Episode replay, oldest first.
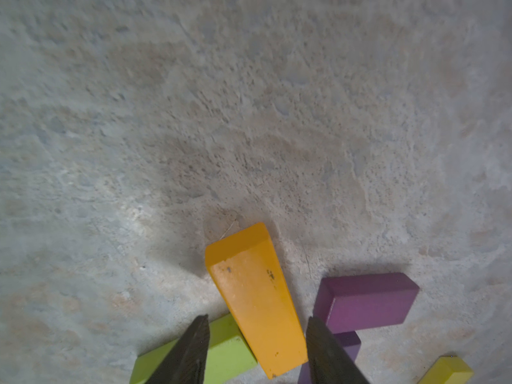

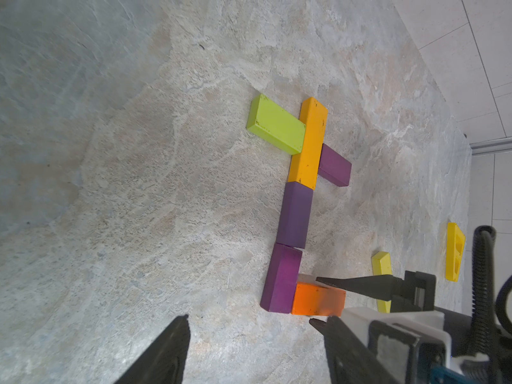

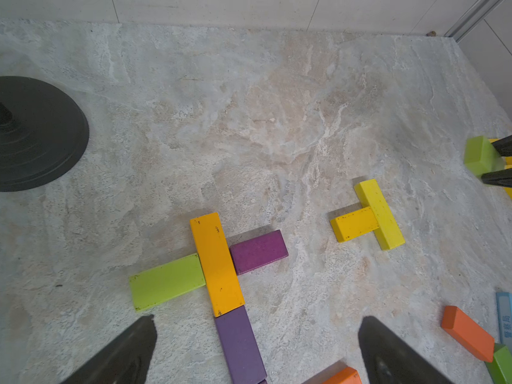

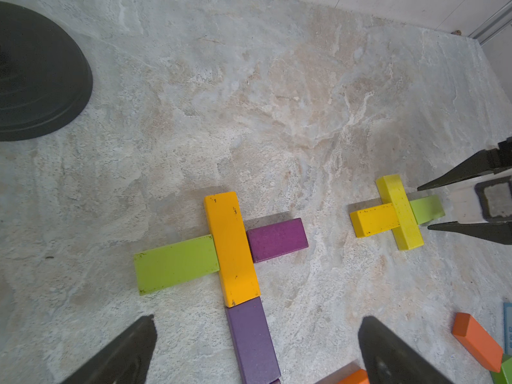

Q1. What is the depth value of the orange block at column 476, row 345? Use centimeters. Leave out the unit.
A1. 23.6

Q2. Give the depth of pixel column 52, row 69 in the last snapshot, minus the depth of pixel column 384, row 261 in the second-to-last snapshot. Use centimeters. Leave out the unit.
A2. -8.7

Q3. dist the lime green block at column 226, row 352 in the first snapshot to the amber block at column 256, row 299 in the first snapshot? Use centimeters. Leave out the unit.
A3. 3.7

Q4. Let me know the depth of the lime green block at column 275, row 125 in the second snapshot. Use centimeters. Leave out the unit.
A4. 20.2

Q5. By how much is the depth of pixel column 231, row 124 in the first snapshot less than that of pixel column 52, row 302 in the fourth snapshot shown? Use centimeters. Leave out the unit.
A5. 6.2

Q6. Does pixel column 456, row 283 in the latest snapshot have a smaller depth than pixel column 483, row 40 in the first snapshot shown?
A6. no

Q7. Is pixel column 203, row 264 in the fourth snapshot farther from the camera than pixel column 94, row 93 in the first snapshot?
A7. yes

